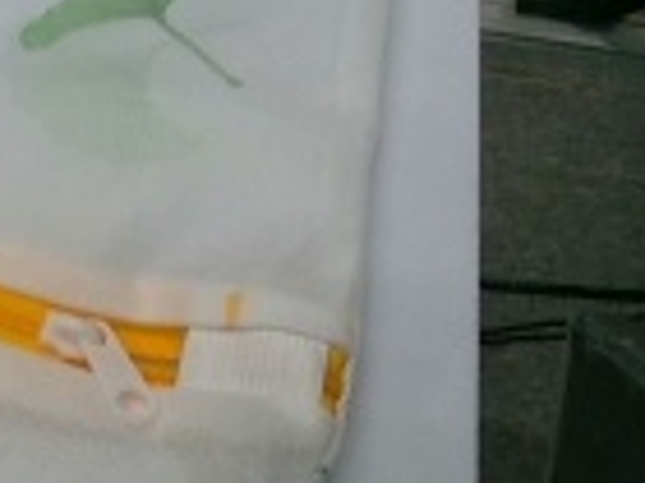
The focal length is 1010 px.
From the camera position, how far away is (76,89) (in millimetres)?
209

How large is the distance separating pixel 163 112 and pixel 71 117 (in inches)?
0.76

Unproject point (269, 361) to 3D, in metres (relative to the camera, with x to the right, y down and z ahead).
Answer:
(-0.009, 0.021, 0.171)

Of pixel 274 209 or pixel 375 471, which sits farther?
pixel 274 209

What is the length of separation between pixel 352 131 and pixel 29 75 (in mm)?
69

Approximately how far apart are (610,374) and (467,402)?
81 millimetres

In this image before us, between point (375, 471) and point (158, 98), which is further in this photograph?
point (158, 98)

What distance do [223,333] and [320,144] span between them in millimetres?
55

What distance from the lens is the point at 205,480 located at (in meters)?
0.15

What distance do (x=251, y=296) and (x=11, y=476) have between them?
55 mm

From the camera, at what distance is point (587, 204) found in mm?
1131

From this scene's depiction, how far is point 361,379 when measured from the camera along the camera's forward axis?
17.2 cm

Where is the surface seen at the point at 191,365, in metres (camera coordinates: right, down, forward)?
(-0.022, 0.021, 0.167)

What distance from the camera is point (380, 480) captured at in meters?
0.16

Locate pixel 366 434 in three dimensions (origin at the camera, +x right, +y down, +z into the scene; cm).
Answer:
(0.7, 3.2, 16.5)

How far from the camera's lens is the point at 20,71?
210 millimetres

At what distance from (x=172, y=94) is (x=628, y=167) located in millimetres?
1033

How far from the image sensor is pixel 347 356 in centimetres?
17.5

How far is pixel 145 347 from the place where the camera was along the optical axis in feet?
0.55

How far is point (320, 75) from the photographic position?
0.743 ft
